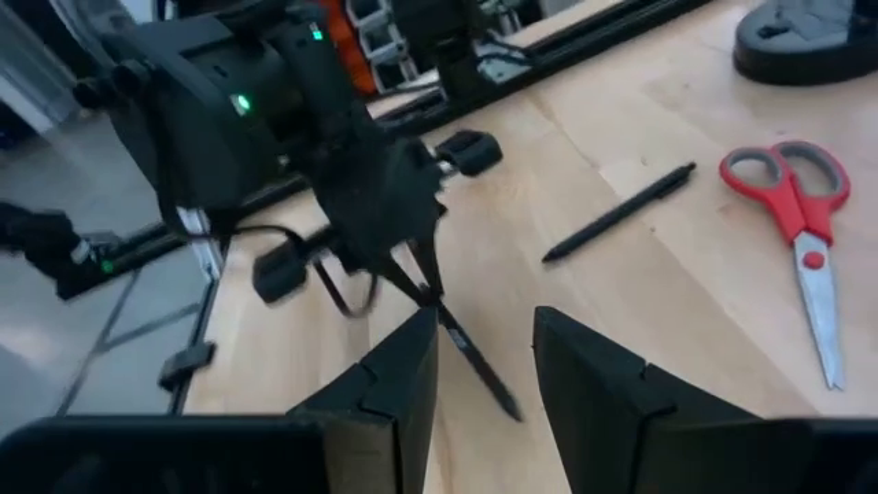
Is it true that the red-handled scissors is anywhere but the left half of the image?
yes

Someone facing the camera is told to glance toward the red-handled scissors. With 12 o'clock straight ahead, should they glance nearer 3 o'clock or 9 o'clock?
9 o'clock

